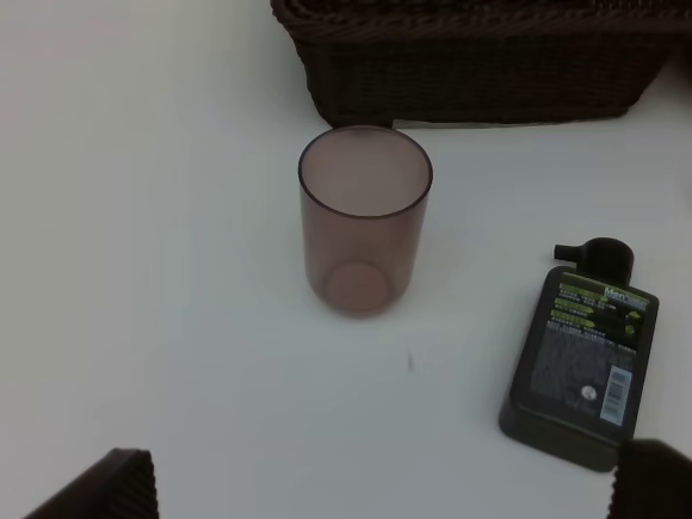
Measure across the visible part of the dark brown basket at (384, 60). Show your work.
True span ≈ 24.3 cm
Opposite edges: (303, 63), (663, 63)
Apparent span = 663 − 303 = 360 px
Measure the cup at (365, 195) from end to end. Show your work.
True span ≈ 10.9 cm
Opposite edges: (365, 127), (365, 314)
Apparent span = 314 − 127 = 187 px
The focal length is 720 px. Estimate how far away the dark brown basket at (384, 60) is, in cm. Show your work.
Depth = focal length × true span ÷ apparent span = 720 × 24.3 ÷ 360 = 48.6 cm
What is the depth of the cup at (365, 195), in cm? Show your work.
Depth = focal length × true span ÷ apparent span = 720 × 10.9 ÷ 187 = 42.0 cm
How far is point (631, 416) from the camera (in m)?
0.369
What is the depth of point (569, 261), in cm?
46.7
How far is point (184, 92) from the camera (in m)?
0.540
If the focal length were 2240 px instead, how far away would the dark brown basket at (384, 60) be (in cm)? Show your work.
Depth = focal length × true span ÷ apparent span = 2240 × 24.3 ÷ 360 = 151.2 cm
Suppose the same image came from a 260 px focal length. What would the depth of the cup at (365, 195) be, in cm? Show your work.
Depth = focal length × true span ÷ apparent span = 260 × 10.9 ÷ 187 = 15.2 cm
